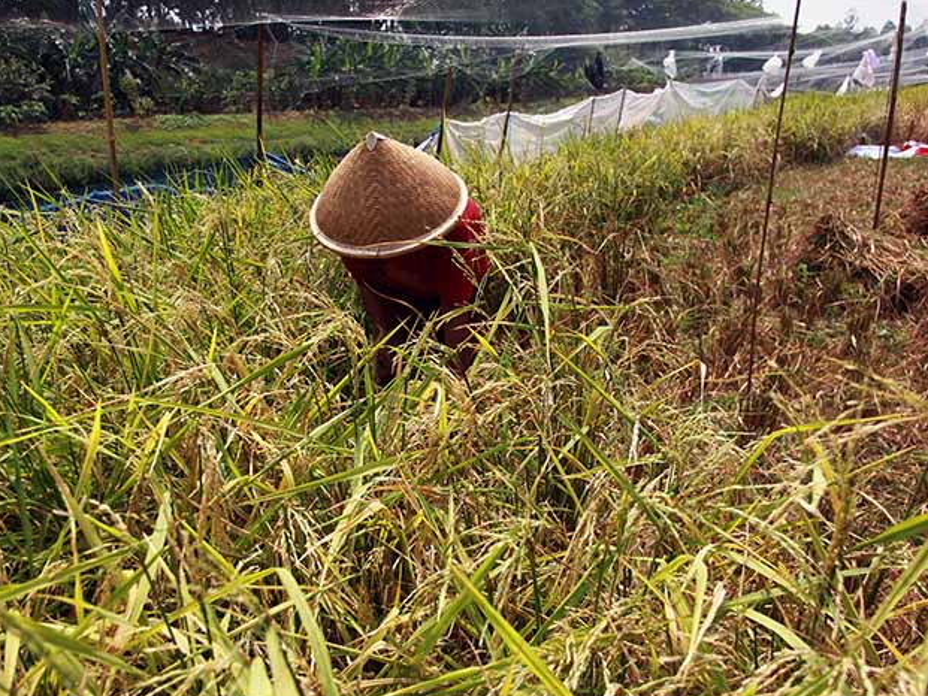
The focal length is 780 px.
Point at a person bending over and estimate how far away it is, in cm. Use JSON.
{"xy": [405, 244], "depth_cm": 199.8}
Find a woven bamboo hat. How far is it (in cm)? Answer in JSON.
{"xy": [386, 200], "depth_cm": 202.9}
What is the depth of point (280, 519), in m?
1.325
